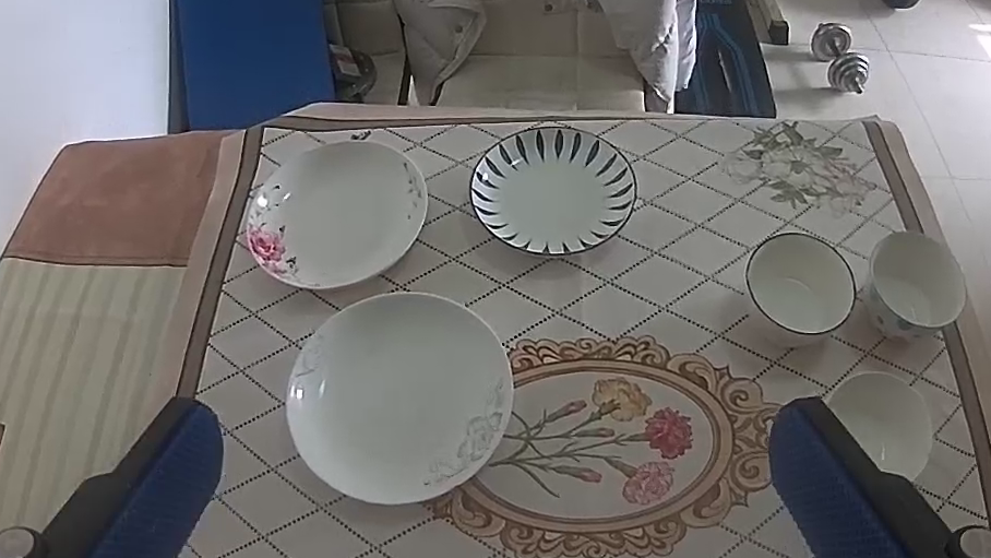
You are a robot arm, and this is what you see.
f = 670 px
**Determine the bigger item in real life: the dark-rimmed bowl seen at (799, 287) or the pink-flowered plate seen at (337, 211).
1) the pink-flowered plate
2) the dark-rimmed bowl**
1

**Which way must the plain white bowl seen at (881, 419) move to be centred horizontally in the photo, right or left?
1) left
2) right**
1

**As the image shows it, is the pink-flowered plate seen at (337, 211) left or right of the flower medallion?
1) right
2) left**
2

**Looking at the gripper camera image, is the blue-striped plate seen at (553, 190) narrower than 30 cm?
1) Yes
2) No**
1

